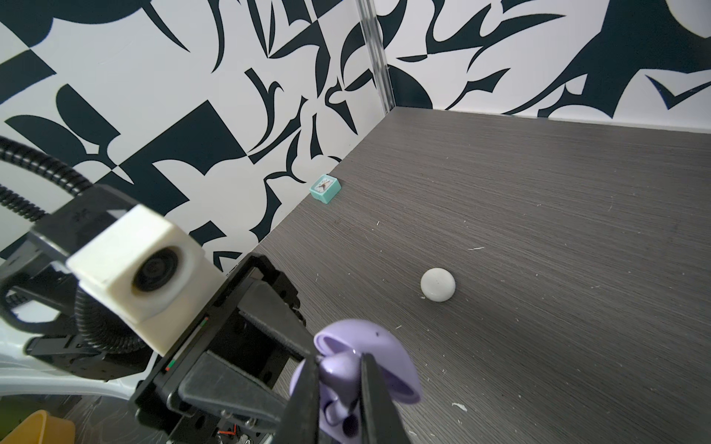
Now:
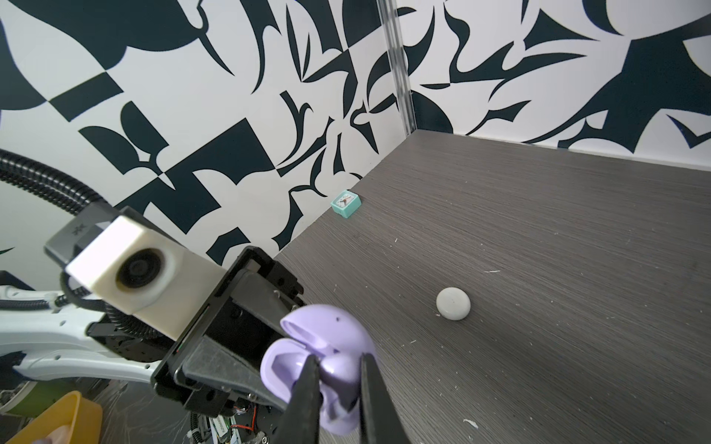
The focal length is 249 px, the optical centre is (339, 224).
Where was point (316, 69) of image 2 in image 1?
[283, 43]
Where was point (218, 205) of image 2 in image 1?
[185, 199]
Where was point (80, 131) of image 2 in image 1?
[7, 121]
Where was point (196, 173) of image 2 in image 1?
[156, 165]
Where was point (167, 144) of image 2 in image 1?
[118, 134]
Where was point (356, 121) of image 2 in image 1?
[331, 100]
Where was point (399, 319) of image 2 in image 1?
[384, 305]
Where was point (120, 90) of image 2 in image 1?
[52, 71]
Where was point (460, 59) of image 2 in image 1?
[436, 27]
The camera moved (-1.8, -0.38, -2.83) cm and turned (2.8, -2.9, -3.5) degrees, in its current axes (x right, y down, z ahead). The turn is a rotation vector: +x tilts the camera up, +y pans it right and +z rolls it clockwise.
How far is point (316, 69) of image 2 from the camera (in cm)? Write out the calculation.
In image 1: (283, 43)
Lens distortion: small, but non-square pixels can throw off triangulation
Depth ≈ 63.3 cm
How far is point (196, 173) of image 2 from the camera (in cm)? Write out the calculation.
In image 1: (156, 165)
Lens distortion: small
Without the rotation = (156, 165) rotated by (-2.8, 2.9, 3.5) degrees = (180, 169)
Disparity in x = 180 − 196 = -16 px
Pixels from centre = 180 − 339 = -159 px
Depth = (focal length × move right − pixels from centre × move ahead) ÷ disparity = (249 × (-1.8) − (-159) × (-2.83)) ÷ (-16) = (-448.2 − 449.97) ÷ (-16) = -898.17 ÷ (-16) = 56.1 cm
